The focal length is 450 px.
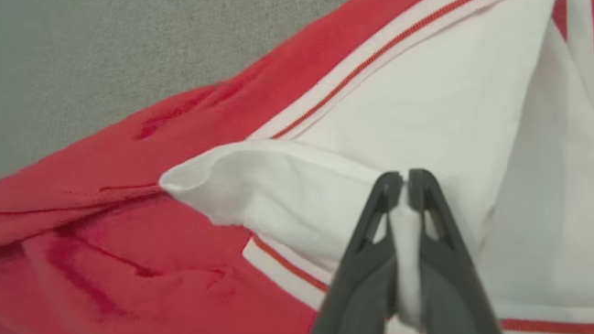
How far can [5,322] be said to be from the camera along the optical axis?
29.5 cm

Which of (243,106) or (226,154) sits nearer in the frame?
(226,154)

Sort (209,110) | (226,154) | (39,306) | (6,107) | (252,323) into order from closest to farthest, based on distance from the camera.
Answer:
(226,154)
(252,323)
(209,110)
(39,306)
(6,107)

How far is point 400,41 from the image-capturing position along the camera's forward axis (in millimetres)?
147

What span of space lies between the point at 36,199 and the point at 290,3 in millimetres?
183

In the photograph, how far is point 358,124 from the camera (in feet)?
0.494

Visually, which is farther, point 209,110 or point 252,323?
point 209,110

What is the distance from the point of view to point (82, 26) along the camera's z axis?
34.7cm

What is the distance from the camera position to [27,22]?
1.369 ft

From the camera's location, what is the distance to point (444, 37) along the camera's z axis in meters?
0.136

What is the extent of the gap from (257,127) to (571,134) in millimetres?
120

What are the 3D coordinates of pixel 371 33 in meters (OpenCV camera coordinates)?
(0.026, -0.048, 0.159)

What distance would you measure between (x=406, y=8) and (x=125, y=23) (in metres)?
0.220

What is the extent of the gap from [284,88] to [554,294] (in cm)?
12.5

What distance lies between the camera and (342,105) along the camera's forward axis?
159 mm

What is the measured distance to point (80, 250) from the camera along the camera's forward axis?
271 millimetres

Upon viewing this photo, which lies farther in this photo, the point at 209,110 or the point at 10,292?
the point at 10,292

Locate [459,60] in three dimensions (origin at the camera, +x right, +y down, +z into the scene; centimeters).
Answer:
(4.9, -3.3, 13.0)

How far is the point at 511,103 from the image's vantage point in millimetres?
112

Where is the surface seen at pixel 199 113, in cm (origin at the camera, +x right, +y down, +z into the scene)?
(-4.4, -2.5, 21.8)

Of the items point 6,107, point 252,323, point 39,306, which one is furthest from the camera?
point 6,107

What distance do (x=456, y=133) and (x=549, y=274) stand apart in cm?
5.0

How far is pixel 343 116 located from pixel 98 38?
235 millimetres
